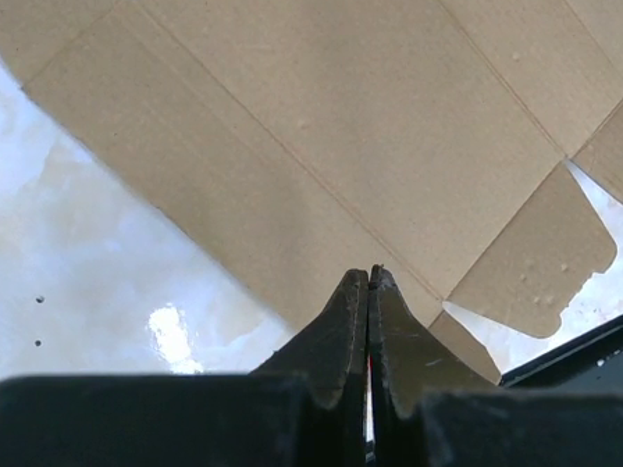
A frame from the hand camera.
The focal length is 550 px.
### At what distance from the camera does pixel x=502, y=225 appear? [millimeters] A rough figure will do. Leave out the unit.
257

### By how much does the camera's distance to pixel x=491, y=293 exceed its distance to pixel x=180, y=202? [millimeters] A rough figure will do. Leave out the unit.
52

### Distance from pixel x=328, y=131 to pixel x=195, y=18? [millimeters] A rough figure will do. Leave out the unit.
66

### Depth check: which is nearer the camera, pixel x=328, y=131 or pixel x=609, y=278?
pixel x=328, y=131

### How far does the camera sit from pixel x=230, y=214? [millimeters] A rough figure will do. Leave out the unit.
218

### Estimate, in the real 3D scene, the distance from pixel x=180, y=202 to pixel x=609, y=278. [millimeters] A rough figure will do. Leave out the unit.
235

